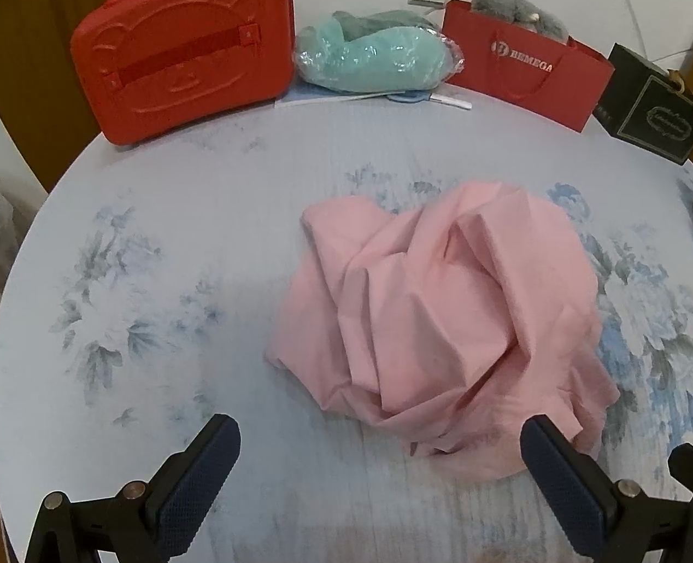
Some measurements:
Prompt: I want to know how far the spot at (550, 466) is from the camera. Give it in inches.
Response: 3

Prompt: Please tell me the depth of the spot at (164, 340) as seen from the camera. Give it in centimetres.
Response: 25

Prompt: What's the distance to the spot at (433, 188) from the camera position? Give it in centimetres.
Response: 33

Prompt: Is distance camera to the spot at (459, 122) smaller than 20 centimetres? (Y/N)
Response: N

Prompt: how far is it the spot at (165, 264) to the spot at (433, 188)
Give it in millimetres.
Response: 275

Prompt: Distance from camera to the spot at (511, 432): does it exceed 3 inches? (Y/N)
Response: Y

